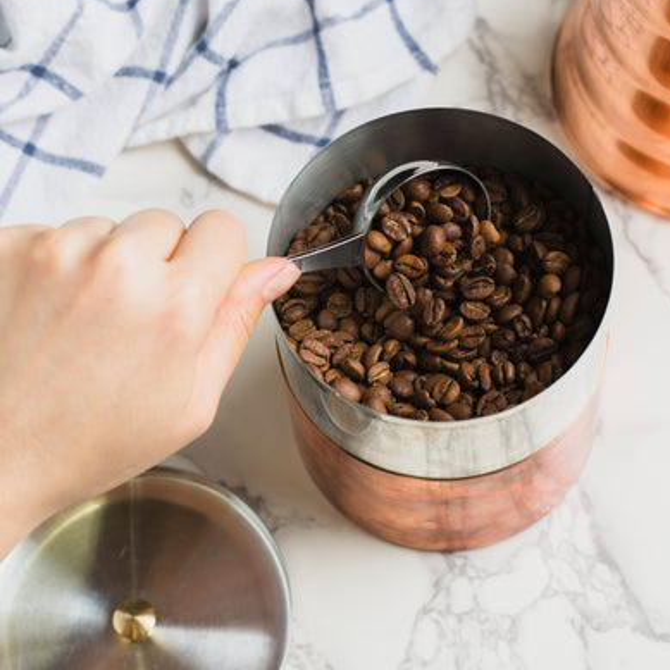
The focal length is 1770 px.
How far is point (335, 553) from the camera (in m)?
0.578
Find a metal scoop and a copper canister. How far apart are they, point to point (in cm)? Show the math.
Metal scoop: at (367, 214), depth ~ 55.6 cm
Copper canister: at (457, 453), depth ~ 50.7 cm
Gap in the image plane ~ 7.5 cm
Depth gap = 55.6 - 50.7 = 4.9 cm
Straight-line distance = sqrt(gap in the image plane**2 + depth gap**2) = sqrt(7.5**2 + 4.9**2) = 9.0 cm
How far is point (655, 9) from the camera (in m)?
0.556
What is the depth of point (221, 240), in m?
0.483
